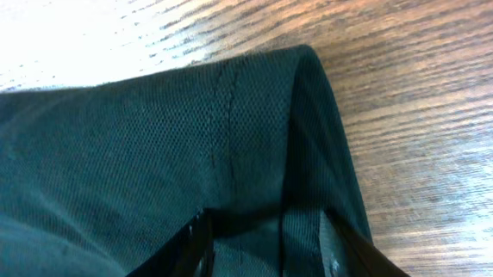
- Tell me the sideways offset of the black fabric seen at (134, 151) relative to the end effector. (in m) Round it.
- Left 0.04 m.
